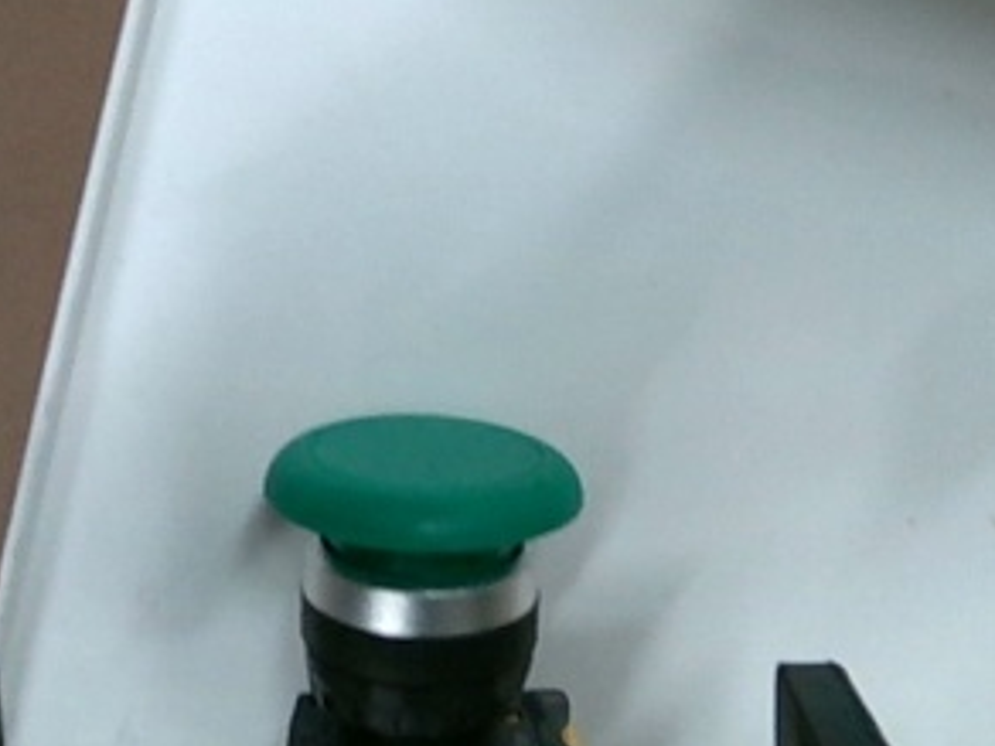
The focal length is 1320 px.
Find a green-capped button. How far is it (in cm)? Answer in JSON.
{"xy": [420, 485], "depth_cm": 15.7}
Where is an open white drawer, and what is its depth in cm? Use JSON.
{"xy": [107, 240], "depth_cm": 18.0}
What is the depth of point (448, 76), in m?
0.18
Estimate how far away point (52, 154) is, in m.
0.26
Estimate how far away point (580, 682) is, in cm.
19.3
